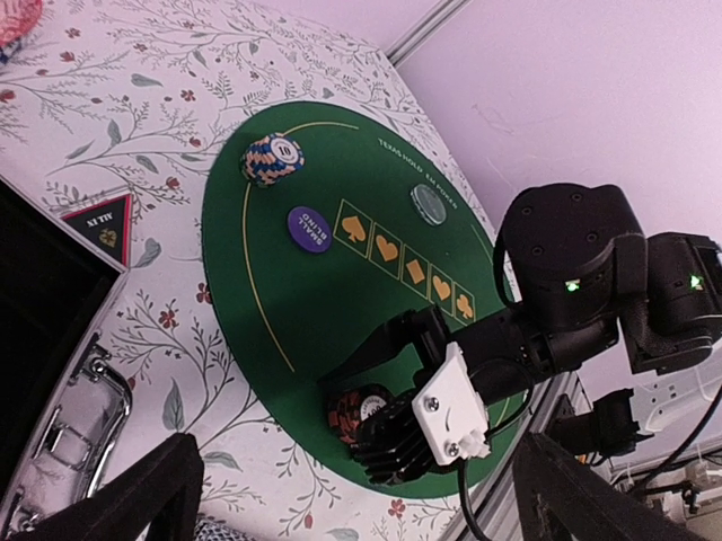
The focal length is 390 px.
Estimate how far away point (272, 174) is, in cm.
31.1
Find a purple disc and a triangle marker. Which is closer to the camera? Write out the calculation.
Purple disc: at (309, 227), depth ≈ 34.2 cm
Triangle marker: at (103, 218), depth ≈ 21.7 cm
Comparison: 21.7 < 34.2
Answer: triangle marker
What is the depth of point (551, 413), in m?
0.517
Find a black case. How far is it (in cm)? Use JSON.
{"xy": [46, 316], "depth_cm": 15.9}
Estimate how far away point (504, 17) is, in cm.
60.2
